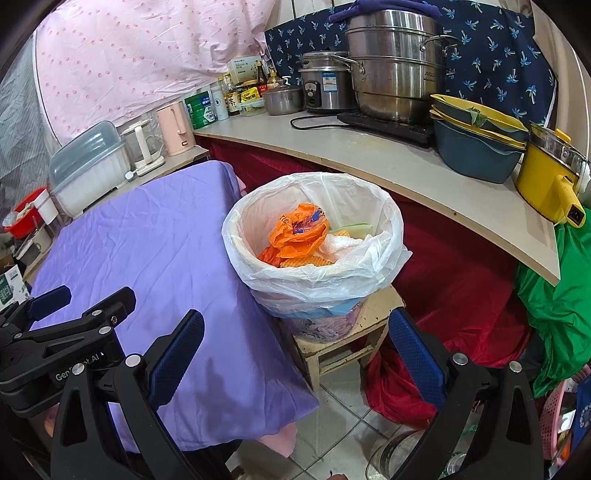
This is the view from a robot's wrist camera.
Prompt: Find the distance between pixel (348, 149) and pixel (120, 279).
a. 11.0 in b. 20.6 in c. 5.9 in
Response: b

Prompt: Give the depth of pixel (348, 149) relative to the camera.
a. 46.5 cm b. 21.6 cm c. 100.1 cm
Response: a

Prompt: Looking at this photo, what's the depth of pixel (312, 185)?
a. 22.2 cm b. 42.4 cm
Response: b

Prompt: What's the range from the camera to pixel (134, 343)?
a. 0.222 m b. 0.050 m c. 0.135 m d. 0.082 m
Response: a

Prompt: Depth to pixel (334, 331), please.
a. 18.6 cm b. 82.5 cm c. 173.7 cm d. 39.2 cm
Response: d

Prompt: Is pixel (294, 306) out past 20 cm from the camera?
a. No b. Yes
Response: b

